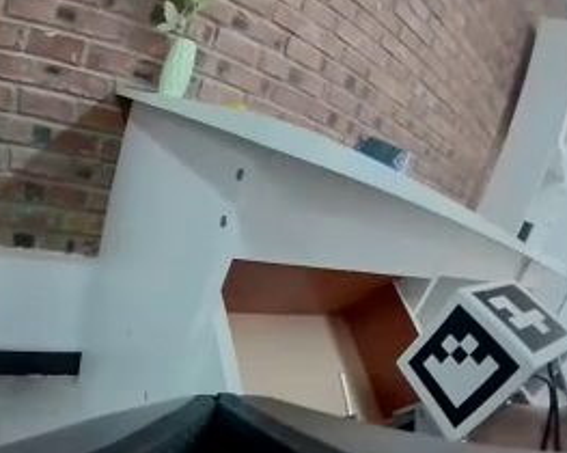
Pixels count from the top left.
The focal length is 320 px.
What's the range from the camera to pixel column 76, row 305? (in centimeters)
roughly 64.4 cm
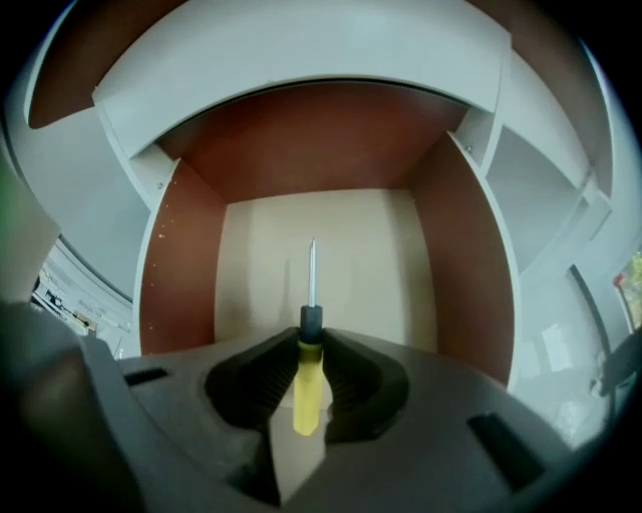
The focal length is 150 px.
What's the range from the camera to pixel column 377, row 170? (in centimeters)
roughly 16.4 cm
